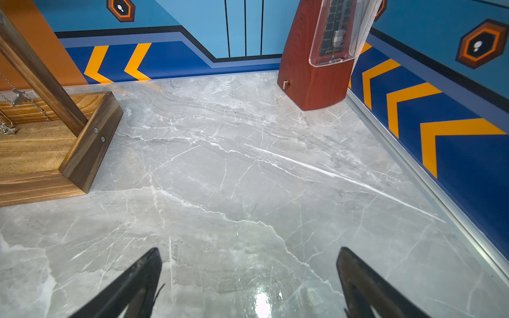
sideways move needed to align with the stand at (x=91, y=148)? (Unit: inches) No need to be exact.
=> 8 in left.
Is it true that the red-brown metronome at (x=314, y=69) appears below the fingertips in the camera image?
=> No.
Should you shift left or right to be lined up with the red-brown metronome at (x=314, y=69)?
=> Right.
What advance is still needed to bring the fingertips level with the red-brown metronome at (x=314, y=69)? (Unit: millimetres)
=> 225 mm.
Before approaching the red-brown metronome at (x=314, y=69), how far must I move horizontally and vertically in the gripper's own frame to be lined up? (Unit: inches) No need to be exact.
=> 4 in right / 3 in up.
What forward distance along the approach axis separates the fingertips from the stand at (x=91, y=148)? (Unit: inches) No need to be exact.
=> 5 in.
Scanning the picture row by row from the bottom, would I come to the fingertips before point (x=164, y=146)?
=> Yes.
